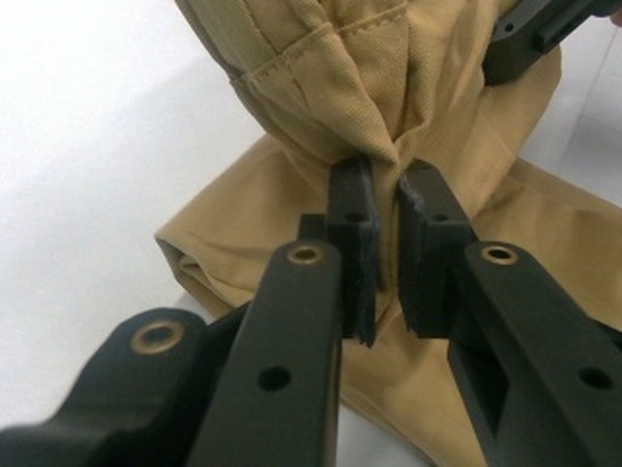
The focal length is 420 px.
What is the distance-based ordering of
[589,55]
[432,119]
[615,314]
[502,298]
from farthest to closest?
[589,55] → [615,314] → [432,119] → [502,298]

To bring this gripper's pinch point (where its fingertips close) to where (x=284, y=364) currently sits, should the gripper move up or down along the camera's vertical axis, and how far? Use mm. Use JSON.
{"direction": "down", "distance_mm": 21}

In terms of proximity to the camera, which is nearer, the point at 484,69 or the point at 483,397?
the point at 483,397

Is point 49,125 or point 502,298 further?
point 49,125

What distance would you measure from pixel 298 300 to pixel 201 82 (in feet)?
0.682

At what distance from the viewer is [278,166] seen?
176 millimetres

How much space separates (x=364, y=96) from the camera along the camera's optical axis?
9.5 centimetres

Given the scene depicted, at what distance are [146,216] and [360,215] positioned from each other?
13.4cm

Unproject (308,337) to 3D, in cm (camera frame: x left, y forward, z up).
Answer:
(0.0, 5.9, -1.4)

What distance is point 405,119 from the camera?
0.106m

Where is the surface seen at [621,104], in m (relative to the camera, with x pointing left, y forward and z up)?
(-0.208, 0.264, 0.087)

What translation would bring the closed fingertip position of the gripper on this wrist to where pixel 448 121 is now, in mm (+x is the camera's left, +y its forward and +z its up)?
(-26, 14, 28)

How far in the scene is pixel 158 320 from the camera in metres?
0.067

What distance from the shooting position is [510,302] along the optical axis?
6.2 cm

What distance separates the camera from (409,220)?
0.091 meters

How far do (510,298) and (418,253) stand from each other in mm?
23

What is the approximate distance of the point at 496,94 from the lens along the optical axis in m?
0.148

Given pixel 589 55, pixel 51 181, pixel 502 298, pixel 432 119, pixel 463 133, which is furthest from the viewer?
pixel 589 55

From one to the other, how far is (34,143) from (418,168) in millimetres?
190

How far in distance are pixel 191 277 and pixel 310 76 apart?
10.0 cm

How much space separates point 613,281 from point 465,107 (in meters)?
0.114

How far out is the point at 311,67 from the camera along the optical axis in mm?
93

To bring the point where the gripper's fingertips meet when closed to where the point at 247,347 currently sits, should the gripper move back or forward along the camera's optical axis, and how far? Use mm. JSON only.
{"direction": "back", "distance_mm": 49}

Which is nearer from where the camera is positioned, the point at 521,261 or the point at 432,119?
the point at 521,261

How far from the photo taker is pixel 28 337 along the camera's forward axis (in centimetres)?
15.9

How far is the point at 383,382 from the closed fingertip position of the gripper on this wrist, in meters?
0.059

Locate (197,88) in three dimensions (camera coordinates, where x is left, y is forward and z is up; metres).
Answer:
(0.062, 0.239, 0.080)
